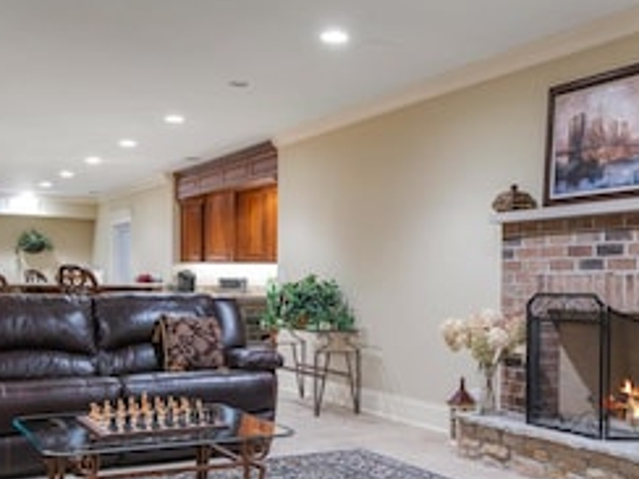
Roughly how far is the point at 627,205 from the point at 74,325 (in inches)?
136

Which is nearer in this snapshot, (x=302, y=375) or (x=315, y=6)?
(x=315, y=6)

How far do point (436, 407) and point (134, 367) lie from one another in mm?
2082

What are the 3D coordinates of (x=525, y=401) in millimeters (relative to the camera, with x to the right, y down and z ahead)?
(1269, 998, 4899)

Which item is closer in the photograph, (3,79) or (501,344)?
(501,344)

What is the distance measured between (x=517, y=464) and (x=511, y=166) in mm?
1885

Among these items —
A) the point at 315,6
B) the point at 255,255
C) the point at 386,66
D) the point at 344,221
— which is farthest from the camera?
the point at 255,255

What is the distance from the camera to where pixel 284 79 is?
605cm

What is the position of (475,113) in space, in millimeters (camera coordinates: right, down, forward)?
(1082, -852, 5584)

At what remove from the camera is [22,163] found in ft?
34.9

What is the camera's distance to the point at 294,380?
8057mm

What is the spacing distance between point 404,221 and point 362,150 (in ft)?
2.86

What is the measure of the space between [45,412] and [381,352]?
2683 mm

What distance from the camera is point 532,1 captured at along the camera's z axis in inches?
167

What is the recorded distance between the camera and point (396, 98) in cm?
636

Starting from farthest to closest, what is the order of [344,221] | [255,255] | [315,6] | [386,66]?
[255,255]
[344,221]
[386,66]
[315,6]

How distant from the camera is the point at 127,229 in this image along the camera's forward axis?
13.2 meters

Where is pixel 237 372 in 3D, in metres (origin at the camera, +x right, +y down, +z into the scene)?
(-0.51, 0.87, 5.41)

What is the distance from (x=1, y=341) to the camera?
5.25 m

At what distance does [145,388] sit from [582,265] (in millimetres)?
2654

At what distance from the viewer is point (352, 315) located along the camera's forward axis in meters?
6.90

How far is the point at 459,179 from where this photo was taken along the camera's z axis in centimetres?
570

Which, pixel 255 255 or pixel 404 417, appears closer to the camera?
pixel 404 417
